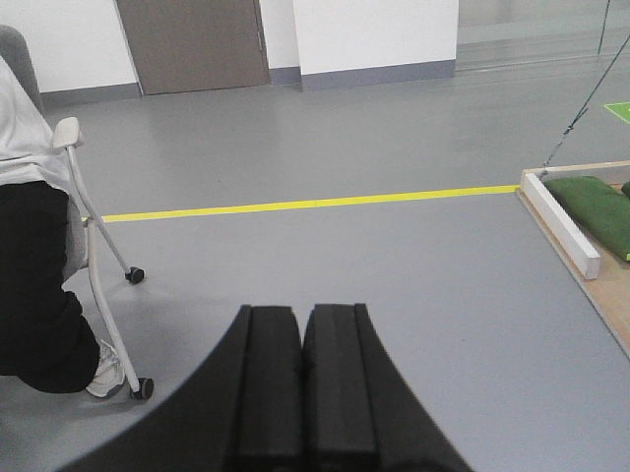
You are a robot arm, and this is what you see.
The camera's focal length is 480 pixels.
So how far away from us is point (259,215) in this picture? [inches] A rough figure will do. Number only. 75
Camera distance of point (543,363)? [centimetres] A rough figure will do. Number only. 117
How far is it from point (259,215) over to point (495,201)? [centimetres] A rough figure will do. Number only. 88
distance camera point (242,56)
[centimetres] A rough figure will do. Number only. 332
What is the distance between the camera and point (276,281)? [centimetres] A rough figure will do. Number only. 155
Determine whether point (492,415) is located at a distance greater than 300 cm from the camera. Nope
